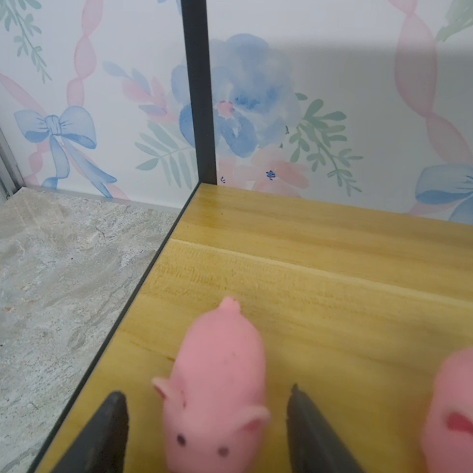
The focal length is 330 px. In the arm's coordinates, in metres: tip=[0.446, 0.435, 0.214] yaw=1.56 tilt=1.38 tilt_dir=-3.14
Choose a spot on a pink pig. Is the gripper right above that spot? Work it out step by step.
Pink pig: pixel (215, 405)
Spot straight below the gripper: (202, 408)
Error right in the image ≈ 0.005 m
Error up in the image ≈ -0.006 m
Image right, in the arm's axes = (cos(yaw), sin(yaw)) = (cos(1.56), sin(1.56)) = (0.011, 1.000)
Image up, in the arm's axes = (-sin(yaw), cos(yaw)) = (-1.000, 0.011)
Move = error right × image right + error up × image up = 0.005 × (0.011, 1.000) + (-0.006) × (-1.000, 0.011) = (0.006, 0.005) m
Goal = tip + move = (0.446, 0.435) + (0.006, 0.005) = (0.452, 0.440) m
Length of the move = √(0.006² + 0.005²) = 0.008 m
Lined up (within 0.02 m)? 0.008 < 0.02, so yes
